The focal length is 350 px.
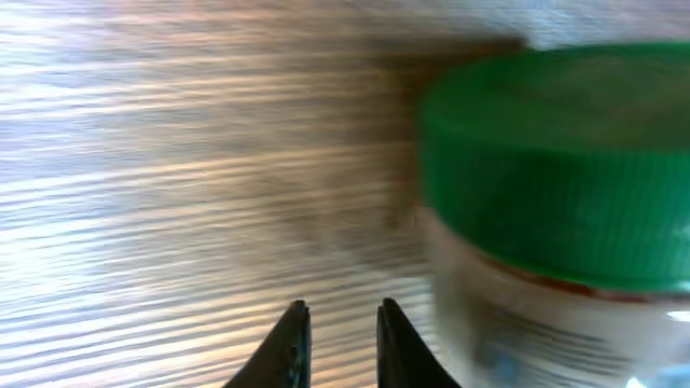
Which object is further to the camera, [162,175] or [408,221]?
[408,221]

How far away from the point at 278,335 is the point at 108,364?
80 mm

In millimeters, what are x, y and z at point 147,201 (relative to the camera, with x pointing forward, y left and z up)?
(91, 52, -2)

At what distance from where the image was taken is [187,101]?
3.27 inches

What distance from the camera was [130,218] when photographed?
9.2cm

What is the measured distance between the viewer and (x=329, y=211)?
0.107 m

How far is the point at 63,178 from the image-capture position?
0.274ft

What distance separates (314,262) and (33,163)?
0.077 meters

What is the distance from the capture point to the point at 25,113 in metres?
0.076

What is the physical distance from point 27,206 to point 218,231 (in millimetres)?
45

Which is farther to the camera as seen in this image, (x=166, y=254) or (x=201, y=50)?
(x=166, y=254)

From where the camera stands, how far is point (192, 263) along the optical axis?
0.340 feet

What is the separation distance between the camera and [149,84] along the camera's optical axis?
7.9 centimetres

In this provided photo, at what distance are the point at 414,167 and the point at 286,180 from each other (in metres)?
0.039

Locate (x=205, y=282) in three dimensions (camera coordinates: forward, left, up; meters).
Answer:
(0.108, 0.043, -0.027)

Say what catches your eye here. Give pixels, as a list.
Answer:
- ribbed green lid (561, 162)

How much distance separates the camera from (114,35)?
7.3 centimetres

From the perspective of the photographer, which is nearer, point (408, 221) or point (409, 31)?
point (409, 31)
